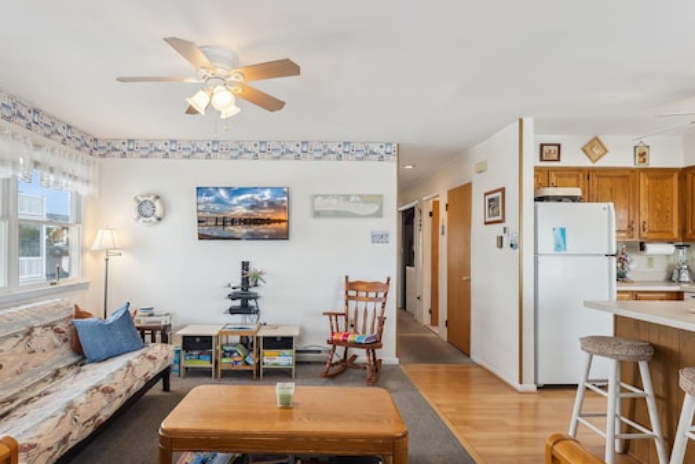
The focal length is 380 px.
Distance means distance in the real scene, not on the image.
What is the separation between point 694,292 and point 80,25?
17.8 ft

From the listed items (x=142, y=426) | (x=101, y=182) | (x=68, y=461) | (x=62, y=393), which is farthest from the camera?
(x=101, y=182)

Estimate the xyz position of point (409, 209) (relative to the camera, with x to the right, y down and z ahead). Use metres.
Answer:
(1.26, -0.44, 8.20)

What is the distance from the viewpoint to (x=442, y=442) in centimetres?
250

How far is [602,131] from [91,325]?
5060 mm

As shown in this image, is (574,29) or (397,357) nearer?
(574,29)

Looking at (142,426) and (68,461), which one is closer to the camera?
(68,461)

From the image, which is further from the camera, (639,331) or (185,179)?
(185,179)

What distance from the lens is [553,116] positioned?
3.61 meters

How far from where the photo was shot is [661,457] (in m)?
2.10

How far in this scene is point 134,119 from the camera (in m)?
3.39

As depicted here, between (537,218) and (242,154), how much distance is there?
3040 mm

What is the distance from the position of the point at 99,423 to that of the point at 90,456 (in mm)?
296

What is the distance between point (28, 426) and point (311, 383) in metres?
2.23

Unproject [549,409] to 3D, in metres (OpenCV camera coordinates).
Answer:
(1.61, 1.44, 3.16)

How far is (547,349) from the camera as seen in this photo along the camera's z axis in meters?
3.60

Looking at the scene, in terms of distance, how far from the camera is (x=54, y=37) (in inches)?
80.7

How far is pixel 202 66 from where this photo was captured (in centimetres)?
199

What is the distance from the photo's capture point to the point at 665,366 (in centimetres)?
231

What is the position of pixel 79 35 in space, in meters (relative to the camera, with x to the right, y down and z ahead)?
(-1.50, -1.09, 2.03)

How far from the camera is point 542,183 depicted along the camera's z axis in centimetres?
421

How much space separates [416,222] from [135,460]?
5.96 m

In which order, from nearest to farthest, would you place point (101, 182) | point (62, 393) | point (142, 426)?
1. point (62, 393)
2. point (142, 426)
3. point (101, 182)
